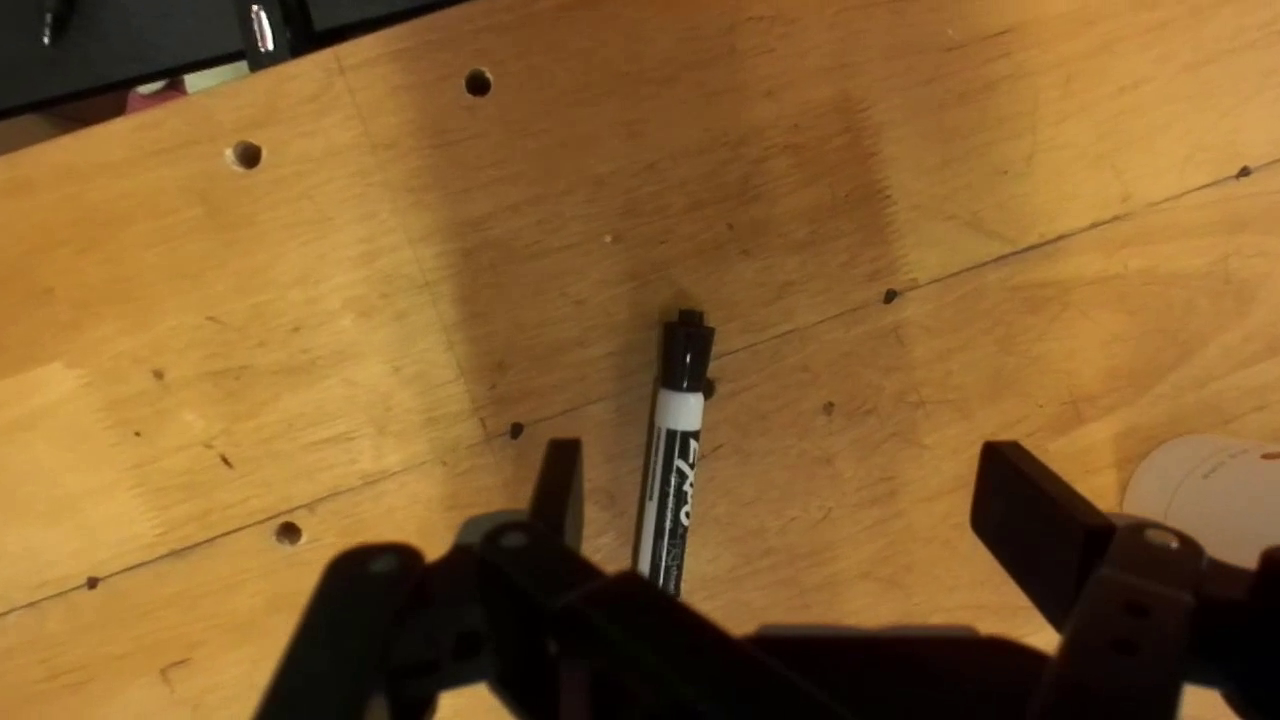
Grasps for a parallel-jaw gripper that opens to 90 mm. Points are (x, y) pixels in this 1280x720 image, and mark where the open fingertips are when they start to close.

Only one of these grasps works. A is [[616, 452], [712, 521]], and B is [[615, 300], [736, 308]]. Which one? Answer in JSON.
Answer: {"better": "A", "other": "slips"}

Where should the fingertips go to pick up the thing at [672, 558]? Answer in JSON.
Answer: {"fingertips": [[618, 432], [722, 443]]}

